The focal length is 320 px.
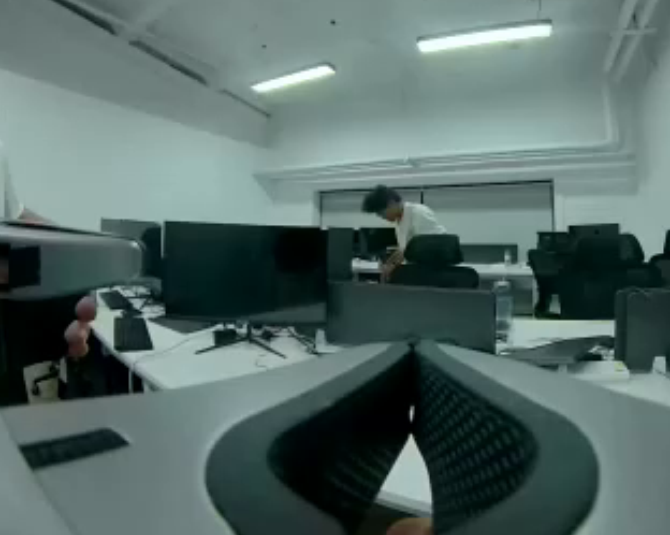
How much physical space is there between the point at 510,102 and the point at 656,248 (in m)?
2.357

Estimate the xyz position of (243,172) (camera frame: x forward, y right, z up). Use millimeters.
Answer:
(5064, -1483, 1431)

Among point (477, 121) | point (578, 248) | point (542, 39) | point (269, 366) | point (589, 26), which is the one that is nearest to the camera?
point (269, 366)

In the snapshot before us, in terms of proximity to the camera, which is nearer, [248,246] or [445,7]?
[248,246]

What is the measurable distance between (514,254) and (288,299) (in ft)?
10.241

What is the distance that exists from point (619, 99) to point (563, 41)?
3.121 feet

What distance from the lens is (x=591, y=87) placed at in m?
2.449

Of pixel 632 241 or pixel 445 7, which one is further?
pixel 445 7

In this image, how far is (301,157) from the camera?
5.020 m

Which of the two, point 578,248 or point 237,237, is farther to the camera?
point 578,248

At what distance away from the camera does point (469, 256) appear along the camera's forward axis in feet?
12.316

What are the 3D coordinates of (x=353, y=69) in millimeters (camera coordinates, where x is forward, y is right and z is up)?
(3796, 137, 2590)

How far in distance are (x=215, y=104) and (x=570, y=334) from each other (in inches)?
202.67

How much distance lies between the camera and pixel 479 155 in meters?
3.218

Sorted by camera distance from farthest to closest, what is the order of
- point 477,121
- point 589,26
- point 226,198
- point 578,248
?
1. point 226,198
2. point 477,121
3. point 589,26
4. point 578,248

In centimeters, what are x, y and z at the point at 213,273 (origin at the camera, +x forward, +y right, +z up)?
(122.7, -44.4, -3.2)

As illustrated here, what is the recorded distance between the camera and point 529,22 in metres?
1.753

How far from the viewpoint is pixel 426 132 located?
12.293 ft

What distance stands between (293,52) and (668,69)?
163.82 inches

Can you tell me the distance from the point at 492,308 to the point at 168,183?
4.312 meters

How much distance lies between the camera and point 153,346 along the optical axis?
4.051 ft

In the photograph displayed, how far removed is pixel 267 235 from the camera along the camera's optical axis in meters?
1.211

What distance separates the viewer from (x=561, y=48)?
246.0 cm
